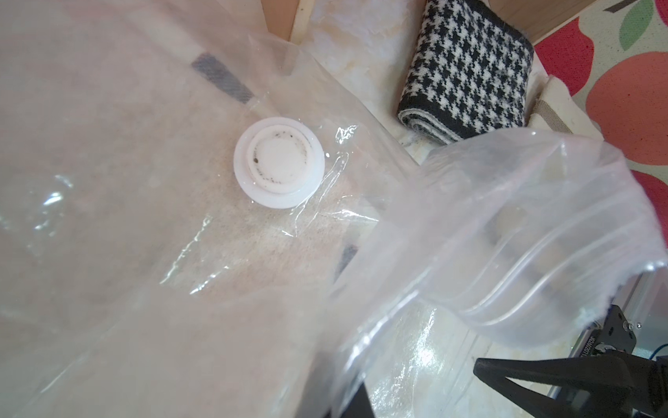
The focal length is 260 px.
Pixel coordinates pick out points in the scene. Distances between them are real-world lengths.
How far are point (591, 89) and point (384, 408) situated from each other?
1.973 ft

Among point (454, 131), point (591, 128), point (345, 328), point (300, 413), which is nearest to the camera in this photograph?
point (300, 413)

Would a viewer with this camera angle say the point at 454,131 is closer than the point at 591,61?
Yes

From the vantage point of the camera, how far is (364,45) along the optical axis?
322 millimetres

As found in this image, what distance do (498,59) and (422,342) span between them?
1.156 feet

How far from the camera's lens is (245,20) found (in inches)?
10.67

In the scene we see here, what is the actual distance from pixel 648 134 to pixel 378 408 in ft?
1.99

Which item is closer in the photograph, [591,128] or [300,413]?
[300,413]

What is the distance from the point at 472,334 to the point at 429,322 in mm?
69

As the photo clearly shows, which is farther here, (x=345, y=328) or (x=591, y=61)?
(x=591, y=61)

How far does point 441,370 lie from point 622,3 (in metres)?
0.57

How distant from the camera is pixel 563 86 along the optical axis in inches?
16.37

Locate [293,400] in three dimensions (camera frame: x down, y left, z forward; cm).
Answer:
(13.8, 3.1, 21.0)

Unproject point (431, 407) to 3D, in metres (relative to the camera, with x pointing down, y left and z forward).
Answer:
(0.206, -0.109, 0.302)

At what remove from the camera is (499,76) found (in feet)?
1.12

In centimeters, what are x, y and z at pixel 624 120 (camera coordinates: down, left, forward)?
(-14.7, -51.5, 45.6)

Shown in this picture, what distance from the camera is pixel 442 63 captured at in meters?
0.31

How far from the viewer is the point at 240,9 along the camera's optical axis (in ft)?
0.89

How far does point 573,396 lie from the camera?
6.62 inches

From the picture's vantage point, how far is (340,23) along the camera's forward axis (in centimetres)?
31.3

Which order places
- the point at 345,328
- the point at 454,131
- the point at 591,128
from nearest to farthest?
1. the point at 345,328
2. the point at 454,131
3. the point at 591,128

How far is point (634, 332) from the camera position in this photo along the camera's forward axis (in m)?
0.42
